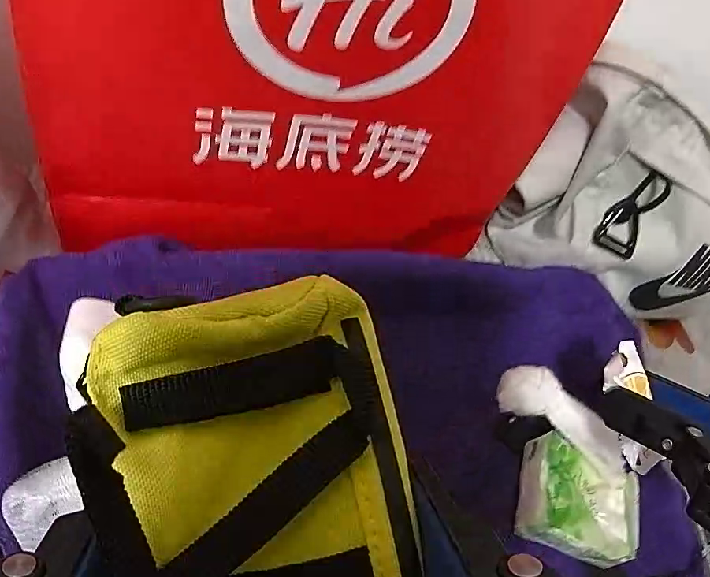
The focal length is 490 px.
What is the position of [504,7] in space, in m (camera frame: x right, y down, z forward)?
(0.059, -0.104, 0.152)

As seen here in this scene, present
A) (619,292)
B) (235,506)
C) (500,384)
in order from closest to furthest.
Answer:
(235,506) < (500,384) < (619,292)

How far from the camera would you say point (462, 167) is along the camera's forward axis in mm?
218

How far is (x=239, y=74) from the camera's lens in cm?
15.5

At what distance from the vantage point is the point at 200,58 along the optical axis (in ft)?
0.480

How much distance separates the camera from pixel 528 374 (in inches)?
9.66

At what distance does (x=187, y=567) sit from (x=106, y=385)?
0.043 metres

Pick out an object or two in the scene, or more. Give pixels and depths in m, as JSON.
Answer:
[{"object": "red shopping bag", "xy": [277, 34], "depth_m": 0.146}, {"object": "yellow pouch", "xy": [262, 475], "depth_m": 0.100}, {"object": "folded purple cloth", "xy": [475, 318], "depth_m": 0.272}]

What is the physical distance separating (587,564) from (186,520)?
0.752 ft

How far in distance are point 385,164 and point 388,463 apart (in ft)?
0.449

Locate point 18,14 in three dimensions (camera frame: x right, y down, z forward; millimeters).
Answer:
(-102, -95, 111)

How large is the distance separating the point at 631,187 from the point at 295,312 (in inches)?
9.86

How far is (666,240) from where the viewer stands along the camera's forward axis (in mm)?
278

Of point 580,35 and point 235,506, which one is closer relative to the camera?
point 235,506

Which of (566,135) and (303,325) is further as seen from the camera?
(566,135)

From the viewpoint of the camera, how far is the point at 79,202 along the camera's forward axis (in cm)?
18.5

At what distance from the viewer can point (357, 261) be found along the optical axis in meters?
0.232

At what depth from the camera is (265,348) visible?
0.362ft
